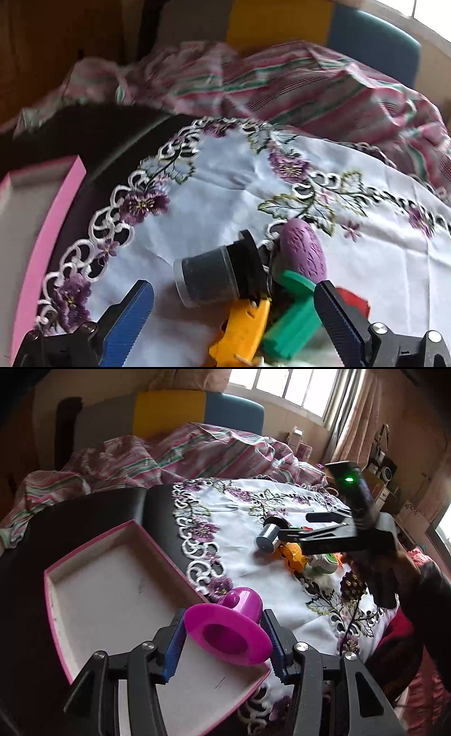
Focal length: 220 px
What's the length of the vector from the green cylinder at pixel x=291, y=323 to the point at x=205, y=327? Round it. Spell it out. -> Seven centimetres.
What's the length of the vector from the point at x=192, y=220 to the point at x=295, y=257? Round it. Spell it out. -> Eleven centimetres.
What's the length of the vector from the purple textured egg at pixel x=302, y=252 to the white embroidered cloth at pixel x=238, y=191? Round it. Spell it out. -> Eleven centimetres.
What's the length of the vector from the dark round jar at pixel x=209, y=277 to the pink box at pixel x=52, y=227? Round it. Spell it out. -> Nineteen centimetres.
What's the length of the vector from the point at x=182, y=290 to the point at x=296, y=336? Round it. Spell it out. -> Nine centimetres.
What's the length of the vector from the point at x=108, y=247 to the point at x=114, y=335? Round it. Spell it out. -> Sixteen centimetres.
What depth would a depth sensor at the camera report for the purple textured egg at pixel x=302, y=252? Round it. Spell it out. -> Eighteen centimetres.
